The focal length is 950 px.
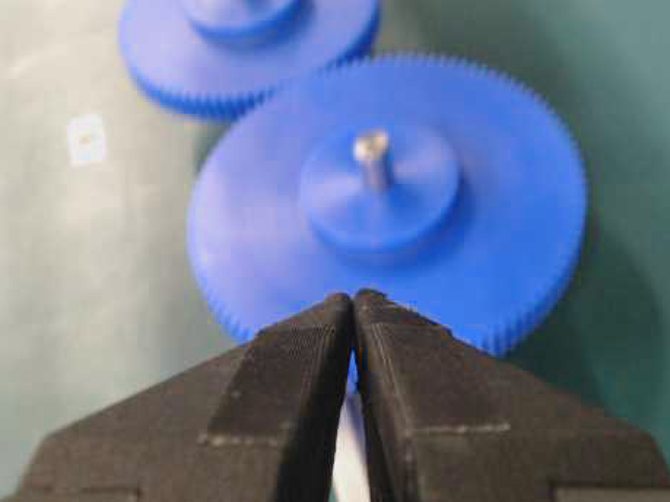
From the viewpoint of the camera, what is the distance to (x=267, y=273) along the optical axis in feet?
1.131

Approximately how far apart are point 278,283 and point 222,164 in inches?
2.47

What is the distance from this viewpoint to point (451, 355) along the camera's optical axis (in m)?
0.110

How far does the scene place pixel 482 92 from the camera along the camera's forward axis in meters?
0.378

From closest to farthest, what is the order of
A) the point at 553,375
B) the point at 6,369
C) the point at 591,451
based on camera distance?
the point at 591,451 < the point at 553,375 < the point at 6,369

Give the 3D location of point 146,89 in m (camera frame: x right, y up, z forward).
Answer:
(-0.082, 0.070, 0.420)

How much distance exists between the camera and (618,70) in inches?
17.46

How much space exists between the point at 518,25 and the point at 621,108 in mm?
75

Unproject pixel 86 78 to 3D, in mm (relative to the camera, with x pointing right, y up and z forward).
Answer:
(-130, 91, 507)

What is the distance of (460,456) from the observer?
0.078 m

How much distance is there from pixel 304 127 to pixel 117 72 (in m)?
0.166

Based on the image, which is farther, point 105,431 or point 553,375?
point 553,375

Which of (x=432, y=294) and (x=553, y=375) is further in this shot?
(x=553, y=375)

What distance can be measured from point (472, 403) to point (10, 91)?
470mm

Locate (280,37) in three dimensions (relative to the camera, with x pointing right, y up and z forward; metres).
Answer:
(-0.023, 0.093, 0.417)

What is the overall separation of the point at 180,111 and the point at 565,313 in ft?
0.603

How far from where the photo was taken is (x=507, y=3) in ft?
1.586

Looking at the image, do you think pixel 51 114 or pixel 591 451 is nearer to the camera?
pixel 591 451

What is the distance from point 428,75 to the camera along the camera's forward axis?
0.388m

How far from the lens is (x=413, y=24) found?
486 millimetres

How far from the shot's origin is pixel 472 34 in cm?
47.4

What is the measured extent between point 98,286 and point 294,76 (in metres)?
0.126

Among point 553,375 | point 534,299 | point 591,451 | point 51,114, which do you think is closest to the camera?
point 591,451
